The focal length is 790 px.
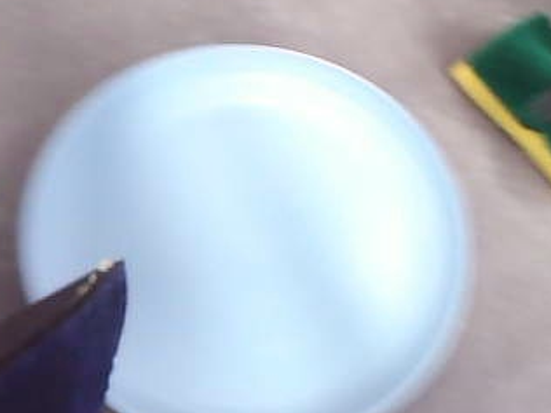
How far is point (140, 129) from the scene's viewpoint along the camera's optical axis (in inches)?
16.00

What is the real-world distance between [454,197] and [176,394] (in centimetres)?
16.6

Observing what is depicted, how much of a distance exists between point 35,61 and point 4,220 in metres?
0.091

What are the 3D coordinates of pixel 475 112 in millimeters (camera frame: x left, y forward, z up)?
(-115, 446, 54)

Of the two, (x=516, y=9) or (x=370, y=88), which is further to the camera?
(x=516, y=9)

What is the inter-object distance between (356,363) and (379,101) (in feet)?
0.464

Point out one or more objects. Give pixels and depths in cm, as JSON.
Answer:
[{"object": "sponge", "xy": [522, 65], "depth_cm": 42.5}, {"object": "plate", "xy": [244, 237], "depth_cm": 39.1}]

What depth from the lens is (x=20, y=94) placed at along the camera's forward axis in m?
0.418

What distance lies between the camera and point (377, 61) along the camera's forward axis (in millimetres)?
454

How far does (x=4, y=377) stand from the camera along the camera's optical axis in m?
0.084

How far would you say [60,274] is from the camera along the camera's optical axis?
0.367m

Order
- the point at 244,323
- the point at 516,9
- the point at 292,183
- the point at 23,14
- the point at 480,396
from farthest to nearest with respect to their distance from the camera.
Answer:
the point at 516,9, the point at 23,14, the point at 292,183, the point at 244,323, the point at 480,396

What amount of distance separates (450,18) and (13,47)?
25.1 cm

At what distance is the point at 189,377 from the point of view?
35.9 cm

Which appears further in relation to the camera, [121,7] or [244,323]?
[121,7]

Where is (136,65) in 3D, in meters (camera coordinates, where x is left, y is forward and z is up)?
(0.074, 0.434, 0.076)

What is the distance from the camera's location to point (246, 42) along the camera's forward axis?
1.474 feet

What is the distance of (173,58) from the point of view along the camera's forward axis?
408 millimetres
